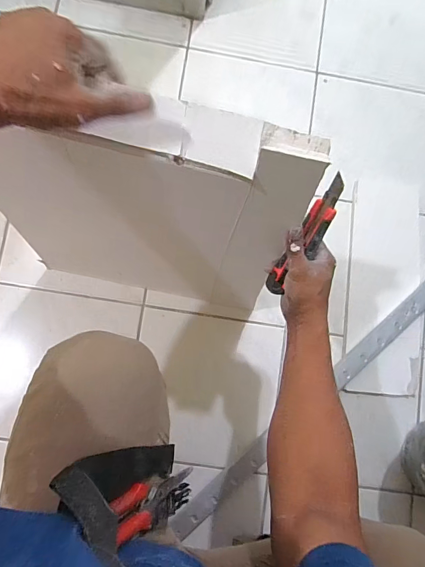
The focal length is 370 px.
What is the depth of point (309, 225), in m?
0.462
